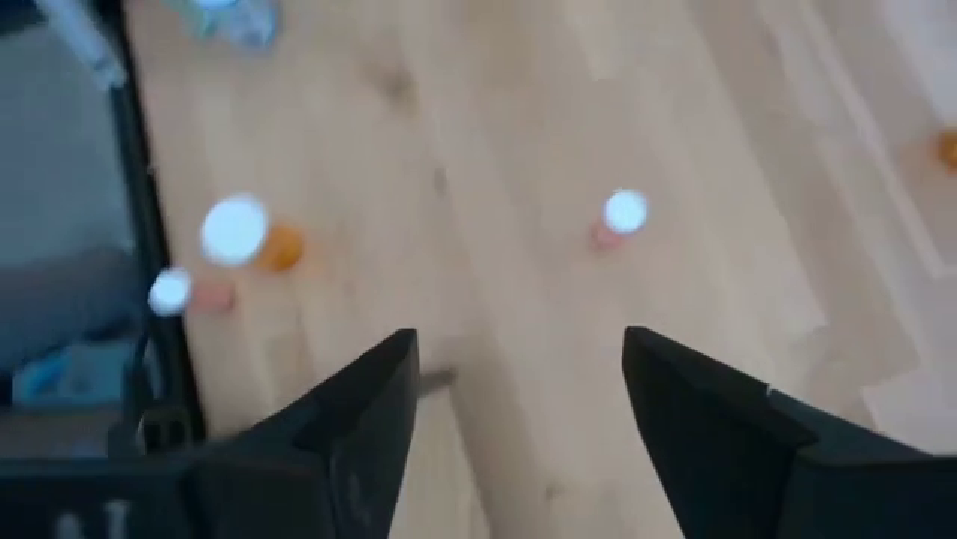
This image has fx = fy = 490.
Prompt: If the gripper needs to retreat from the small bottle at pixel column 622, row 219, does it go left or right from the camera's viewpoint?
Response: Left.

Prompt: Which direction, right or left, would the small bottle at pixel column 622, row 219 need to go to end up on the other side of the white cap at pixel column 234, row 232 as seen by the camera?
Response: Left.

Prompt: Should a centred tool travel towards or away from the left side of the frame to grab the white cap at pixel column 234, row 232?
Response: Towards.

